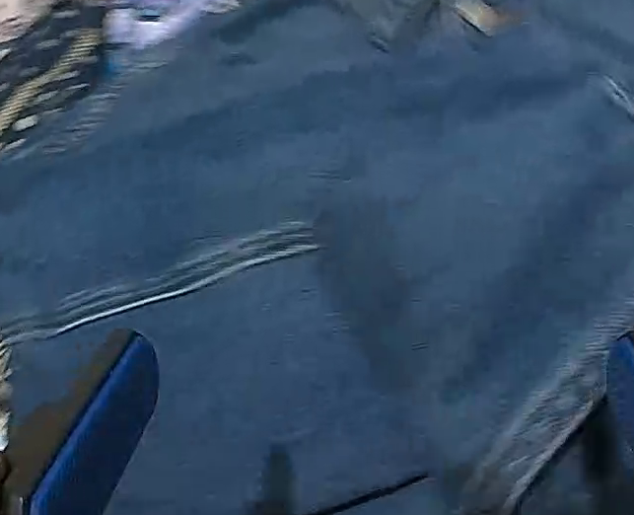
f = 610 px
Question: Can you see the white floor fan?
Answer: No

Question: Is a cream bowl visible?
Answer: No

